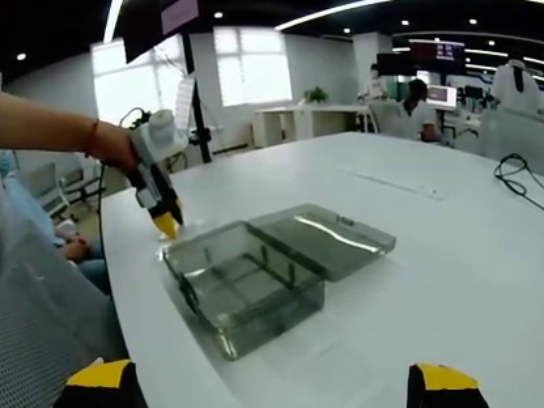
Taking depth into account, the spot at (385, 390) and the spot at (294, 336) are 9.7 centimetres apart.
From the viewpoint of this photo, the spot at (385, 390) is 16.3 centimetres away.
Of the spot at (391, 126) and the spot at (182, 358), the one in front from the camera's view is the spot at (182, 358).
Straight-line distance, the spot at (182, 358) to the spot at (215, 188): 50.0 centimetres.
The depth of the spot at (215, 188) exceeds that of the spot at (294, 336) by 44.7 centimetres.
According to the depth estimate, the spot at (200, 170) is 90.3 centimetres from the camera.
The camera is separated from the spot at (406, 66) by 309.0 centimetres.
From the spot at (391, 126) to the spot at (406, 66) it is 179.6 centimetres.
